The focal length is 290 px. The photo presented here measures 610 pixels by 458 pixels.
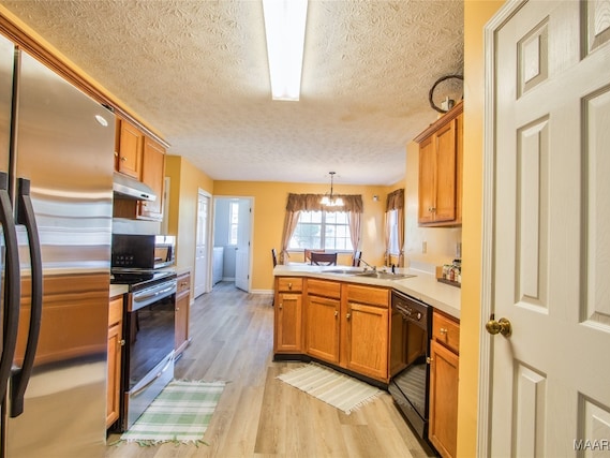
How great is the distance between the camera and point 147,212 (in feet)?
9.06

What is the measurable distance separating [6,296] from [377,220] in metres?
6.29

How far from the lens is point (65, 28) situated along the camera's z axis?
1.68 metres

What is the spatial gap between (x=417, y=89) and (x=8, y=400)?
2.84 metres

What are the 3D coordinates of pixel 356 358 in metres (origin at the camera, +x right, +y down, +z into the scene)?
(0.44, 1.11, 2.47)

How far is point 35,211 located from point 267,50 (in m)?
1.64

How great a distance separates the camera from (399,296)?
2.13m

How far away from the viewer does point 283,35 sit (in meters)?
1.71

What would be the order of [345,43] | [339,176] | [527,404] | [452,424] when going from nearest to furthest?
[527,404], [452,424], [345,43], [339,176]

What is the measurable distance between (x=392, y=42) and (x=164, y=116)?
91.1 inches

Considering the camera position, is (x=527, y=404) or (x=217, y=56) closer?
(x=527, y=404)

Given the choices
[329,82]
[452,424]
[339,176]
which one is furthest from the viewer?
[339,176]

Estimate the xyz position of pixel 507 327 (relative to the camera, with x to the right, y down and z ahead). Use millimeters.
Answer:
(704, 343, 1011)

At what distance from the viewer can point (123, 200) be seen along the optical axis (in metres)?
2.65

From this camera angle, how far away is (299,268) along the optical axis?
3.05m

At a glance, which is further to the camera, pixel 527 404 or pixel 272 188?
pixel 272 188

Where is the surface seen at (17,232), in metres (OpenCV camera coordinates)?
(-0.80, 0.01, 0.78)

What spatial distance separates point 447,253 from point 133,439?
107 inches

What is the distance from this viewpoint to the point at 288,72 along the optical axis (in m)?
2.10

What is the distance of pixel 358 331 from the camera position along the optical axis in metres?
2.44

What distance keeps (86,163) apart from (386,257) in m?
5.88

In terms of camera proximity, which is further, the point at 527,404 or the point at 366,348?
the point at 366,348

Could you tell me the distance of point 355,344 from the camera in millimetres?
2473
